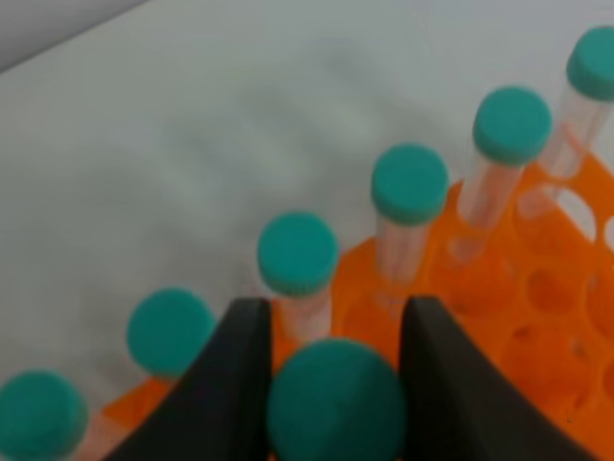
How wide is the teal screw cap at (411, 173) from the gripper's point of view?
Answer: 20 mm
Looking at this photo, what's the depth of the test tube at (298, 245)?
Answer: 183 mm
